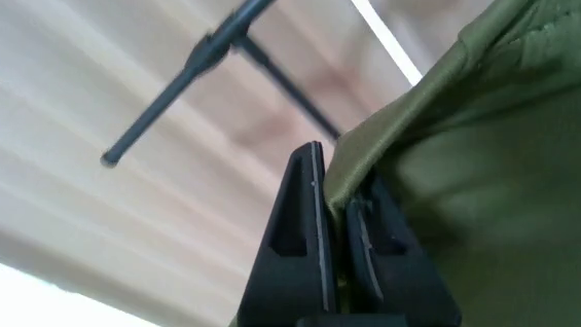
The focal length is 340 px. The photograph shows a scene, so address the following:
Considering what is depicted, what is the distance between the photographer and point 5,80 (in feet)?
2.255

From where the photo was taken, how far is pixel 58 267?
960mm

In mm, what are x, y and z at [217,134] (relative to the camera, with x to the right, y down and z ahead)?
(-169, -67, 772)

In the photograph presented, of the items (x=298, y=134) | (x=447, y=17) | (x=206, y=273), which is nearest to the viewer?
(x=447, y=17)

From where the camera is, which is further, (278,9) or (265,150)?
(265,150)

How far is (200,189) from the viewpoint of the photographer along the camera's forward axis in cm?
92.6

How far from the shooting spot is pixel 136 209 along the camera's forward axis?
94.9 centimetres

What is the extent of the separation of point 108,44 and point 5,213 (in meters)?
0.515

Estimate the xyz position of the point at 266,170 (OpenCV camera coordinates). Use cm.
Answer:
(-6.3, 1.7, 84.9)

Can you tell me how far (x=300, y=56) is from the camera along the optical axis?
68.8 cm

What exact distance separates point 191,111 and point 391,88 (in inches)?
16.83

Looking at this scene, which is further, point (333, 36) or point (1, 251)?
point (1, 251)

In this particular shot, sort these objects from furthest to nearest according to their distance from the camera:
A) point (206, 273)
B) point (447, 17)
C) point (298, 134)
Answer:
point (206, 273)
point (298, 134)
point (447, 17)

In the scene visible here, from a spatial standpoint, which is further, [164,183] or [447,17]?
[164,183]

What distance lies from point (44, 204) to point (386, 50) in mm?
890

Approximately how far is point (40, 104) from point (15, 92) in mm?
45

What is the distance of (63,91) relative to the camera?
28.61 inches

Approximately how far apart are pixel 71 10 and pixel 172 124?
28.6 cm

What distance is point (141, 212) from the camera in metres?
0.960

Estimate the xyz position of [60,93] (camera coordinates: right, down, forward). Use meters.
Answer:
(-0.494, -0.151, 0.728)

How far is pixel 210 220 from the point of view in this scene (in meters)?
1.012

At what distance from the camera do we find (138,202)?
93.8 centimetres

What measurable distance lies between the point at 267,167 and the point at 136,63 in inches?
14.49
